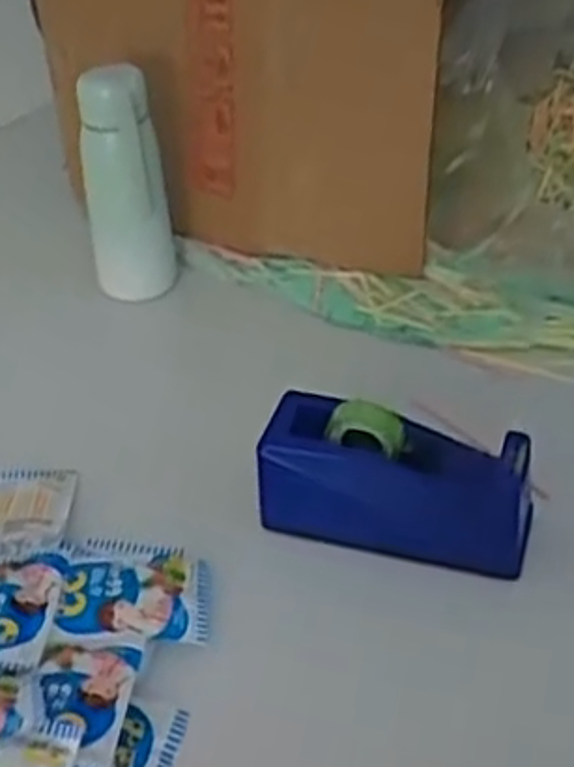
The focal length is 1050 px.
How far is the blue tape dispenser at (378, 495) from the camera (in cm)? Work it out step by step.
Edges: (255, 454), (534, 506)
True size ≈ 16.3 cm
Size in pixels = √((534 - 255)² + (506 - 454)²) = 284 px
Depth = focal length × true size / size in pixels = 1050 × 16.3 / 284 = 60.3 cm
